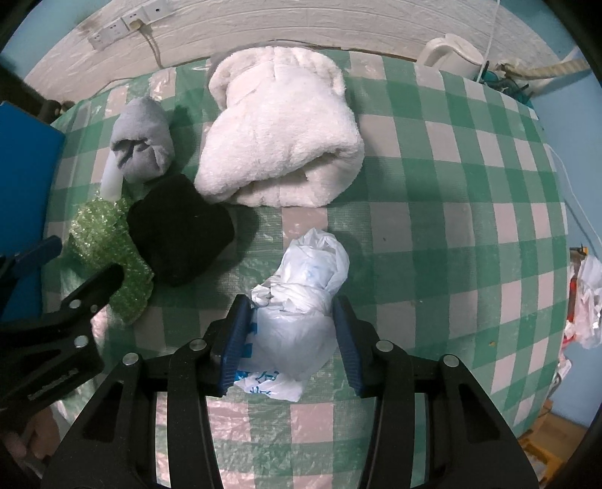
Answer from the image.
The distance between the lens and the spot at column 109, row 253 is 13.5 centimetres.
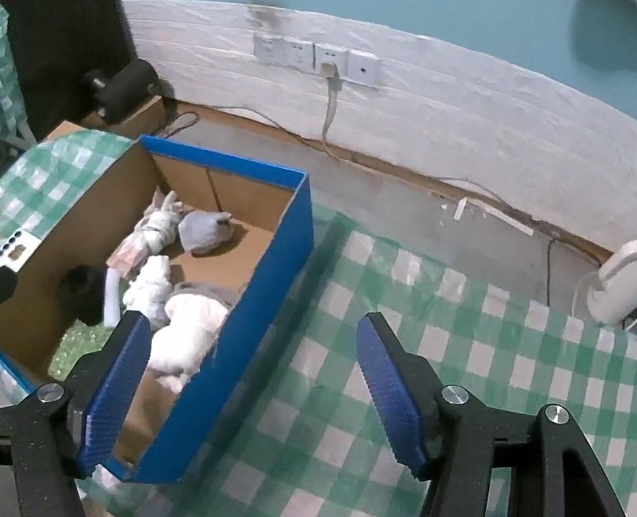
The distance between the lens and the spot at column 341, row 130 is 97.8 centimetres.
